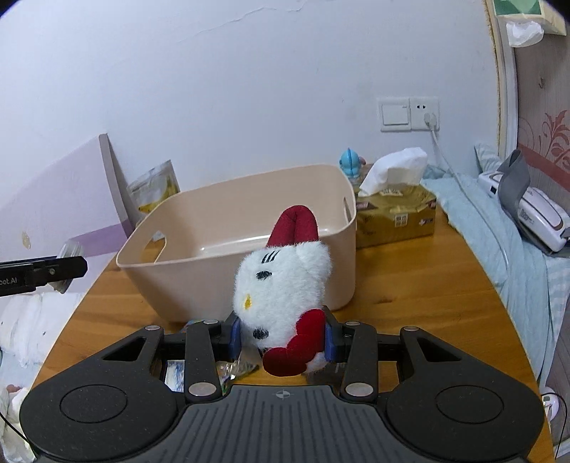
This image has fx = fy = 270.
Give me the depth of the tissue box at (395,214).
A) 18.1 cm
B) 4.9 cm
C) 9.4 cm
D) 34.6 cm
D) 34.6 cm

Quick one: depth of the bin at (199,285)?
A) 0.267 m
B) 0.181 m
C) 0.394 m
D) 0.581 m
A) 0.267 m

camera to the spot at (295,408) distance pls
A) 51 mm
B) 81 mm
A) 51 mm

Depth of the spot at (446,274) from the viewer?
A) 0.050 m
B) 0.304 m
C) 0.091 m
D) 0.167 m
B) 0.304 m

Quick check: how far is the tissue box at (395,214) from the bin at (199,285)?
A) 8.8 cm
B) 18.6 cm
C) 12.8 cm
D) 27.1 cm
D) 27.1 cm

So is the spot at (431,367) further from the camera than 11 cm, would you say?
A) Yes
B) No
B) No

